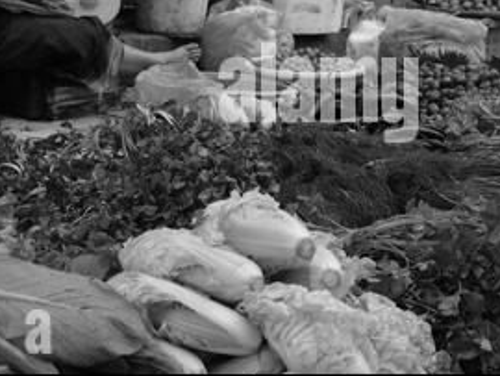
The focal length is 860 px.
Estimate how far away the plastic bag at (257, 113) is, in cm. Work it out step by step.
Edges: (237, 100), (277, 112)
Actual span ~ 22.0 cm
Span in the image = sqrt((277 - 237)**2 + (112 - 100)**2) = 42 px
Distance from the camera = focal length * actual span / span in the image = 860 * 22.0 / 42 = 450.5 cm
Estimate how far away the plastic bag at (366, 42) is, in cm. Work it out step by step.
Edges: (365, 19), (365, 57)
Actual span ~ 28.6 cm
Span in the image = 57 - 19 = 38 px
Distance from the camera = focal length * actual span / span in the image = 860 * 28.6 / 38 = 647.3 cm
